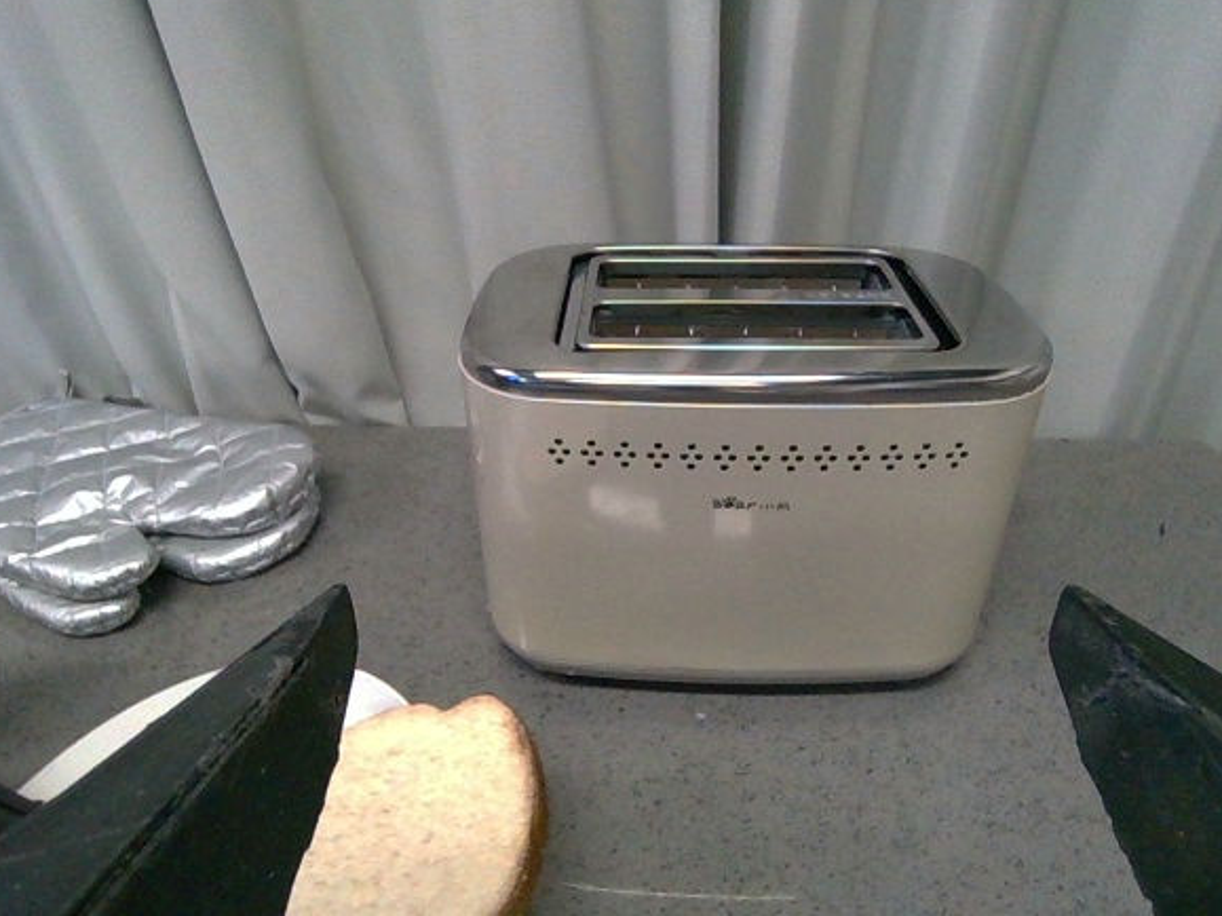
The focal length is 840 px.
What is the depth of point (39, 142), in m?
0.519
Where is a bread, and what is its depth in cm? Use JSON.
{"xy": [431, 830], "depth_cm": 28.4}
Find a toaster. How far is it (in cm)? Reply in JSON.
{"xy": [750, 452], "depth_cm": 32.9}
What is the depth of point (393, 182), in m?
0.559
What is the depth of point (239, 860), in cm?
7.5
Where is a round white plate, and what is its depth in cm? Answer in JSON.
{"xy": [370, 695], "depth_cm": 40.5}
